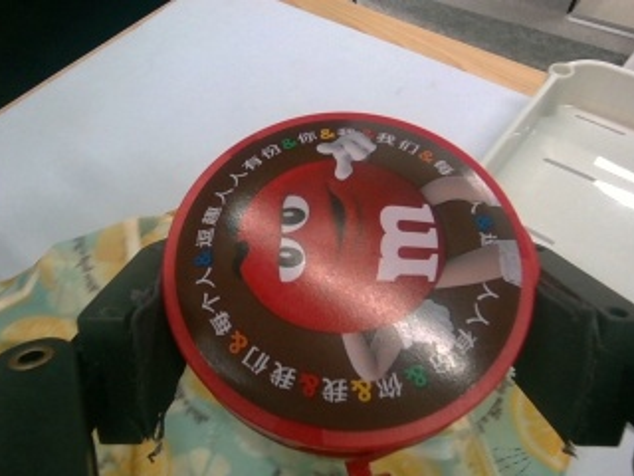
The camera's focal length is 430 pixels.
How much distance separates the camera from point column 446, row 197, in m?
Roughly 0.081 m.
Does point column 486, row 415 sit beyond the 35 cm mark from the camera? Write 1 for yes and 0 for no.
0
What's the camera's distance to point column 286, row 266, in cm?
Close to 7.4 cm.
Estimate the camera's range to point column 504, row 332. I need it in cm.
Estimated at 7.0 cm.
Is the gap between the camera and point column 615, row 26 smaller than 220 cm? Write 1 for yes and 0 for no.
1
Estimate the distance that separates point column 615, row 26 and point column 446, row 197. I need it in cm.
Approximately 172.6 cm.
